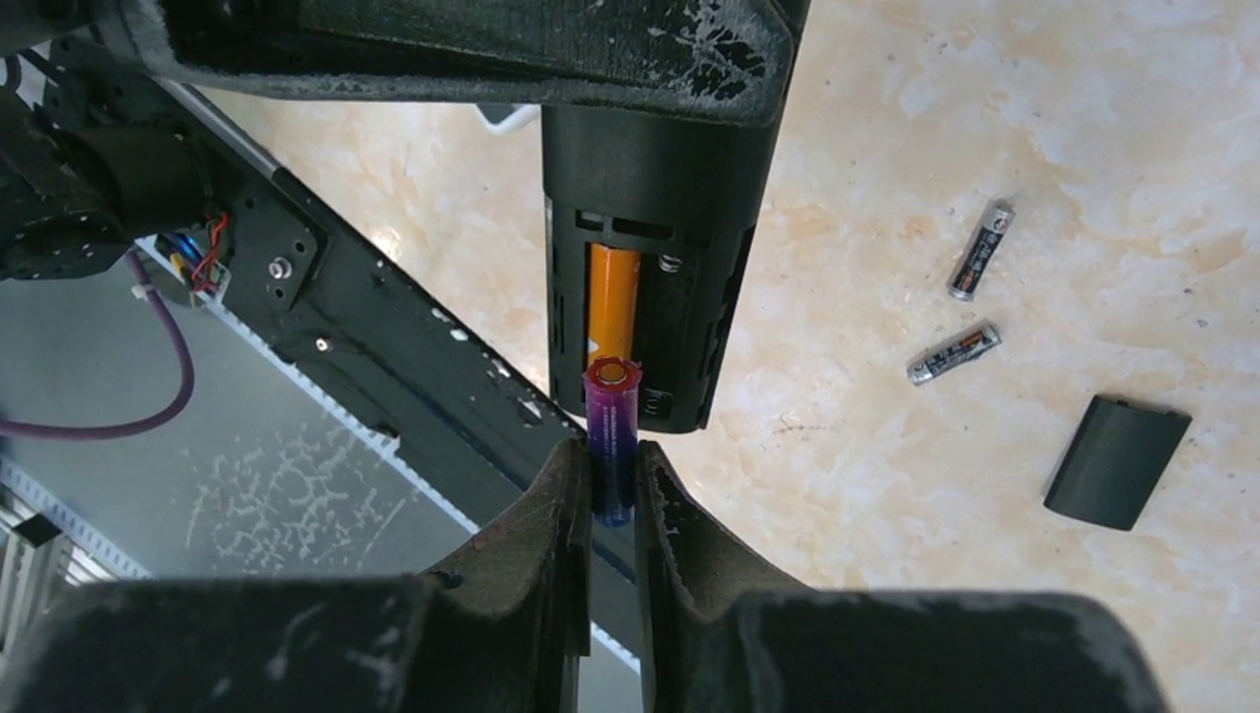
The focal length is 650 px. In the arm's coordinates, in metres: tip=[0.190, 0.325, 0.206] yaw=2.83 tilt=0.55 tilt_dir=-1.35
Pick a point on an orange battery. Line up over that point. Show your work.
Orange battery: pixel (614, 263)
Where the gripper would land: (613, 449)
Error right in the picture: about 0.003 m
Error up in the picture: about 0.046 m
Picture right, in the arm's axes = (cos(yaw), sin(yaw)) = (cos(2.83), sin(2.83)) = (-0.952, 0.307)
Picture up, in the arm's axes = (-sin(yaw), cos(yaw)) = (-0.307, -0.952)
Move = error right * picture right + error up * picture up = 0.003 * (-0.952, 0.307) + 0.046 * (-0.307, -0.952) = (-0.017, -0.043) m
Goal = tip + move = (0.190, 0.325) + (-0.017, -0.043) = (0.173, 0.282) m
Distance to move = sqrt((-0.017)^2 + (-0.043)^2) = 0.046 m
Lined up before the move (within 0.02 m)? 0.046 >= 0.02, so no
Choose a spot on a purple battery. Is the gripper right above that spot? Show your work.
Purple battery: pixel (614, 375)
Where the gripper would land: (613, 449)
Error right in the picture: about 0.005 m
Error up in the picture: about 0.025 m
Picture right, in the arm's axes = (cos(yaw), sin(yaw)) = (cos(2.83), sin(2.83)) = (-0.952, 0.307)
Picture up, in the arm's axes = (-sin(yaw), cos(yaw)) = (-0.307, -0.952)
Move = error right * picture right + error up * picture up = 0.005 * (-0.952, 0.307) + 0.025 * (-0.307, -0.952) = (-0.012, -0.022) m
Goal = tip + move = (0.190, 0.325) + (-0.012, -0.022) = (0.178, 0.303) m
Distance to move = sqrt((-0.012)^2 + (-0.022)^2) = 0.025 m
Lined up (within 0.02 m)? 0.025 >= 0.02, so no
